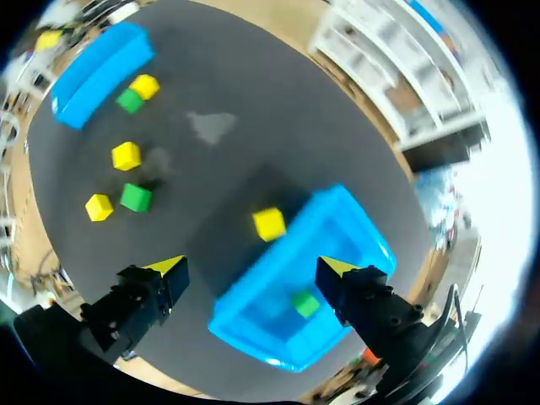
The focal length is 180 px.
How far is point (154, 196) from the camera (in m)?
0.221
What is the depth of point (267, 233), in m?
0.209
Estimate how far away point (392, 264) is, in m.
0.199
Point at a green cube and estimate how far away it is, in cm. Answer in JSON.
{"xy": [136, 198], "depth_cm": 18.7}
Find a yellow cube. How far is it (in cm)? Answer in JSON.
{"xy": [268, 221], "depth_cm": 21.0}
